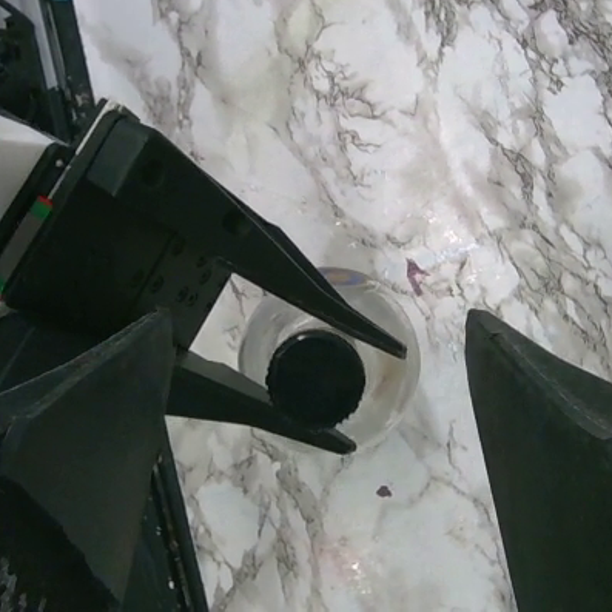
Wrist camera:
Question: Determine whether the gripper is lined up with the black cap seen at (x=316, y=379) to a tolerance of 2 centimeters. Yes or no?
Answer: No

